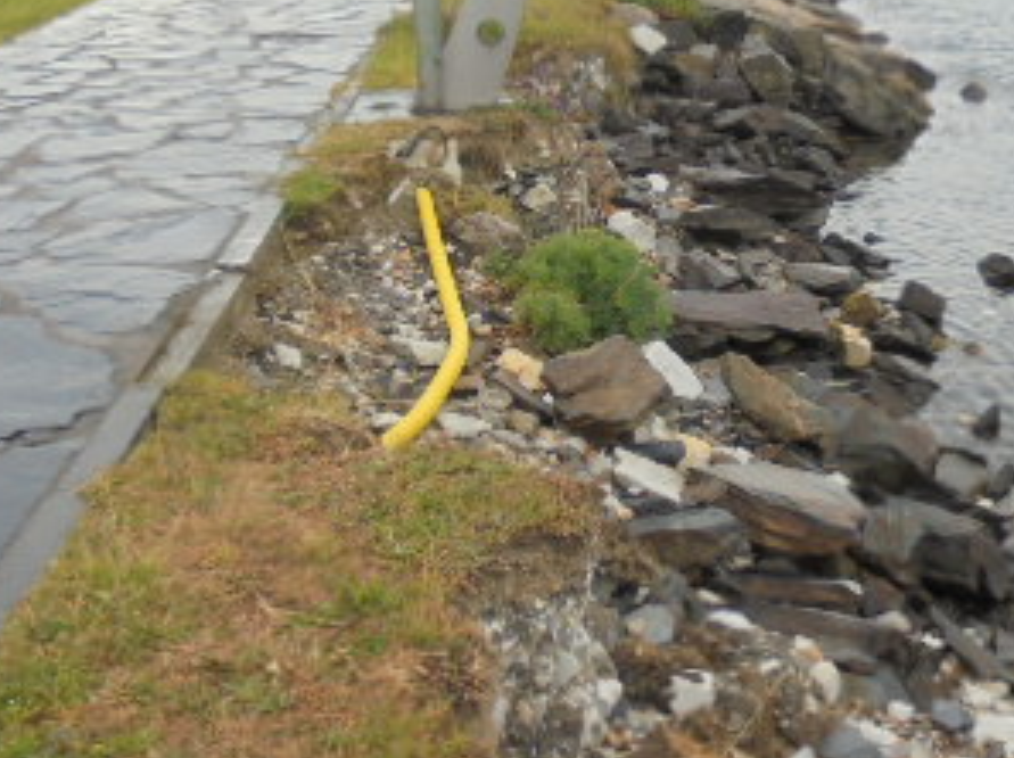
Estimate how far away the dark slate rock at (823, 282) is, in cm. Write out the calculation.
Edges: (783, 269), (863, 282)
Real span ≈ 40.4 cm
Apparent span = sqrt((863 - 783)^2 + (282 - 269)^2) = 81 px
Focal length ≈ 1640 px
Depth = focal length * real span / apparent span = 1640 * 40.4 / 81 = 818.0 cm
